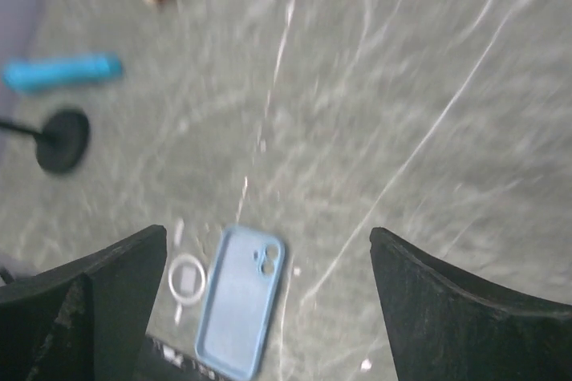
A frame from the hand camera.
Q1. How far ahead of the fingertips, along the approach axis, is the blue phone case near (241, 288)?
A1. About 3.2 in along the axis.

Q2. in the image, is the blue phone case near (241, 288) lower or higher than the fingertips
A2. The blue phone case near (241, 288) is lower in the image.

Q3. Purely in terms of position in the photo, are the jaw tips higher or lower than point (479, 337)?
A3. In the photo, the jaw tips appear higher than point (479, 337).

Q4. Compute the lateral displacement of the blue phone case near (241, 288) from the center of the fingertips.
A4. My estimate is 1.4 in to the left.

